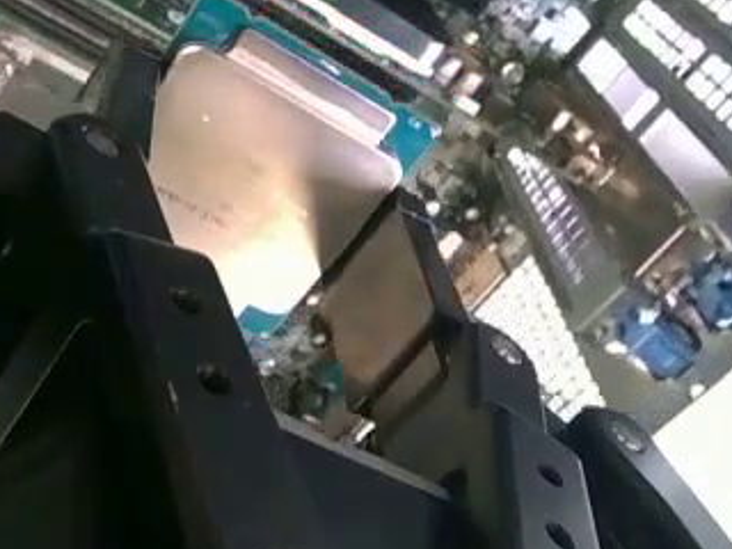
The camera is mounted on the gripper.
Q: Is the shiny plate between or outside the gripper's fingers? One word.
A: Between
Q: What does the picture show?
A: A black gripper reaches toward a shiny silver plate with a teal edge, above a circuit board crowded with components and connectors.
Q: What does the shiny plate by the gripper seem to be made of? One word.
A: Metal
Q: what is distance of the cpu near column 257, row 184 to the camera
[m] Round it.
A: About 0.14 m
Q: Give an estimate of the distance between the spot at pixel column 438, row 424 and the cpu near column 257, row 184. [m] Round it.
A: About 0.05 m
